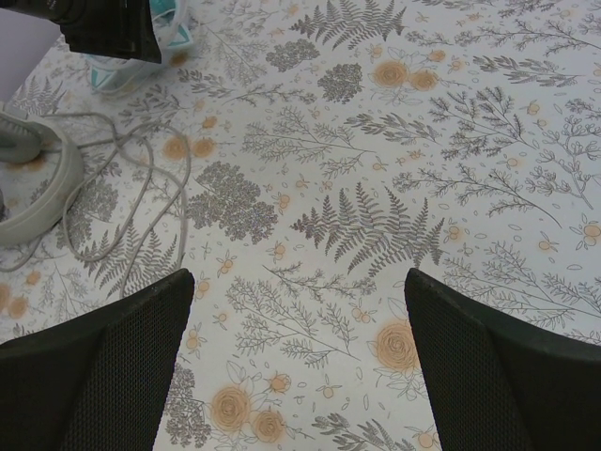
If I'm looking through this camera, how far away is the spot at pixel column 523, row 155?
The range from the camera to the spot at pixel column 523, row 155 is 36.9 cm.
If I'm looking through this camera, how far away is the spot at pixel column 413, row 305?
The range from the camera to the spot at pixel column 413, row 305 is 13.6 cm.
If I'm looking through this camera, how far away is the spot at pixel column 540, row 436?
The range from the camera to the spot at pixel column 540, row 436 is 6.7 cm.
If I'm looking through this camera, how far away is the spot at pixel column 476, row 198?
The range from the camera to the spot at pixel column 476, row 198 is 36.6 cm.
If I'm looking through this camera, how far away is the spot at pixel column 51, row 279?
The range from the camera to the spot at pixel column 51, row 279 is 46.5 cm.
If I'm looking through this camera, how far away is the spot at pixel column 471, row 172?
The range from the camera to the spot at pixel column 471, row 172 is 37.7 cm.
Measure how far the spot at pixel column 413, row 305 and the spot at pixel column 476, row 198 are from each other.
The spot at pixel column 413, row 305 and the spot at pixel column 476, row 198 are 27.2 cm apart.
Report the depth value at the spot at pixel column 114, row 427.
The distance from the camera to the spot at pixel column 114, row 427 is 8.7 cm.
